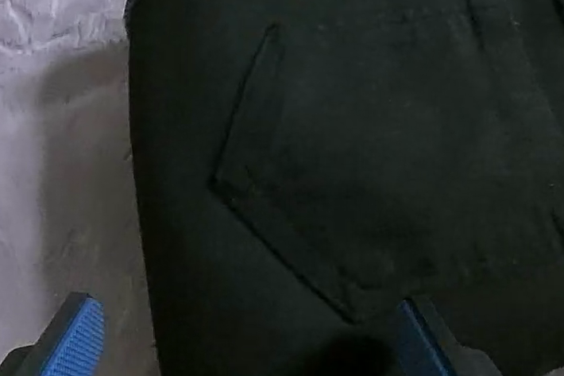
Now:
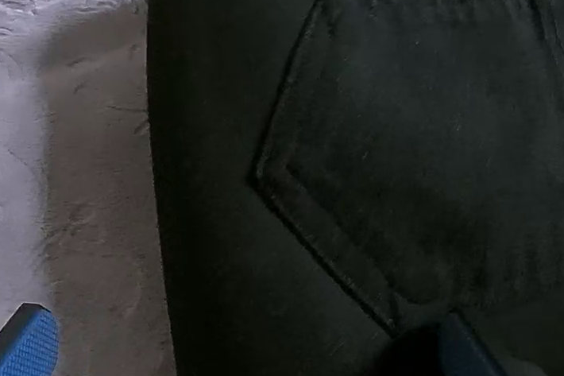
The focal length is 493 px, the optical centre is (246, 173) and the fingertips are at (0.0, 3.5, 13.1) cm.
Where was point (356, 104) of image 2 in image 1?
[304, 119]
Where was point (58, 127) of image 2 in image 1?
[55, 157]
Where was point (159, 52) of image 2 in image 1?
[136, 85]
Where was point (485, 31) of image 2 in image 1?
[427, 47]
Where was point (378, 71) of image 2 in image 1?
[324, 89]
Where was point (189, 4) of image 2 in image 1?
[163, 40]
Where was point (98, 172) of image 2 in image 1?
[91, 196]
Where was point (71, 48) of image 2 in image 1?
[66, 84]
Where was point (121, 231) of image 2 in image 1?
[112, 249]
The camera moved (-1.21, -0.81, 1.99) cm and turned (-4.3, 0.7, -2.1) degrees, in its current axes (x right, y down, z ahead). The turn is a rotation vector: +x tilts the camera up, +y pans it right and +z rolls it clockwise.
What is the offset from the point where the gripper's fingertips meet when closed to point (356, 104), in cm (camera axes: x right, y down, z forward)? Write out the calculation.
Same point in image 1: (304, 119)
Lens distortion: small
With the camera's turn undone = (304, 119) rotated by (4.3, -0.7, 2.1) degrees = (301, 83)
Shift in x = 301 - 356 = -55 px
Pixels from centre = 301 - 246 = 55 px
Depth = (focal length × move right - pixels from centre × move ahead) / shift = (493 × (-1.21) - 55 × 1.99) / (-55) = (-596.53 - 109.45) / (-55) = -705.98 / (-55) = 12.8 cm
Right of the camera = (x - centre x) × depth / focal length = (356 - 246) × 12.8 / 493 = 2.9 cm
Down from the camera = (y - centre y) × depth / focal length = (104 - 173) × 12.8 / 493 = -1.8 cm
From the fingertips = (right, down, depth) - fingertips = (2.9, -1.8, 12.8) - (0.0, 3.5, 13.1) = (2.9, -5.3, -0.3) cm
Is that point where the fingertips would close? no
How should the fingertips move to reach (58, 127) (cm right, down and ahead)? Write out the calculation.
Same point in image 1: (55, 157)
Lens distortion: too large to triangulate
Estimated depth ≈ 20.1 cm
Right of the camera ≈ -8.1 cm
Down from the camera ≈ -2.0 cm
From the fingertips = (right, down, depth) - fingertips = (-8.1, -2.0, 20.1) - (0.0, 3.5, 13.1) = (-8.1, -5.5, 7.0) cm
Is that point where the fingertips would close? no
